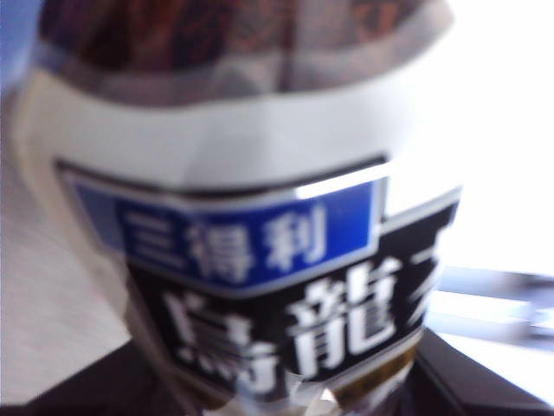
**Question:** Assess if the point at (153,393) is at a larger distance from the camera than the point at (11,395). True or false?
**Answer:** False.

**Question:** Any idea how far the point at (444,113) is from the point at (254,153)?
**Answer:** Somewhere around 10.5 cm.

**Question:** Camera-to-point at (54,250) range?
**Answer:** 20.7 cm.

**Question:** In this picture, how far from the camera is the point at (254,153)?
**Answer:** It's about 4.1 cm away.

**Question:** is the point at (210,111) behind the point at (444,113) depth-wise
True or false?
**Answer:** False.

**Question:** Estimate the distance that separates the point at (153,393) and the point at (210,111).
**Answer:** Somewhere around 6.5 cm.

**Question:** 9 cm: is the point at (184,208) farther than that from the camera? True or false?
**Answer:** False.

